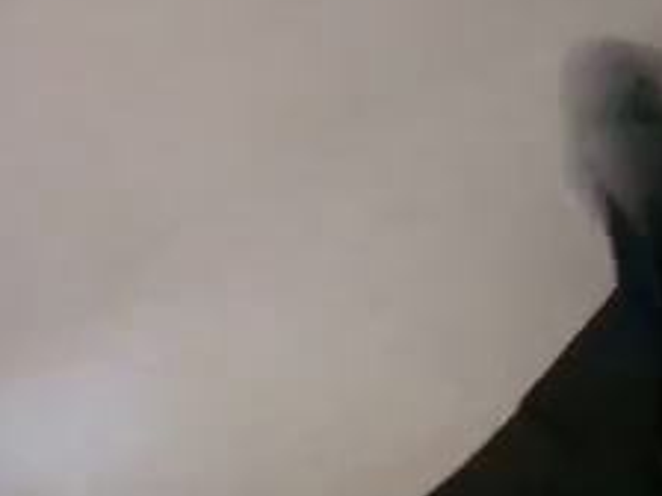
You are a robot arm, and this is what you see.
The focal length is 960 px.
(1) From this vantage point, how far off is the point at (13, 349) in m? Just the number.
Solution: 0.161
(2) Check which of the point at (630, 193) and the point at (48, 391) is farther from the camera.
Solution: point at (48, 391)
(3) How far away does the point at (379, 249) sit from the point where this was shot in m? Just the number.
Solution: 0.128
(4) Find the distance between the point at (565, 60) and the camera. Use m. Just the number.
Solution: 0.112
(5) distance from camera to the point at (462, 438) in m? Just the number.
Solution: 0.127
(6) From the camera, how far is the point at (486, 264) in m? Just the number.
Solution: 0.121
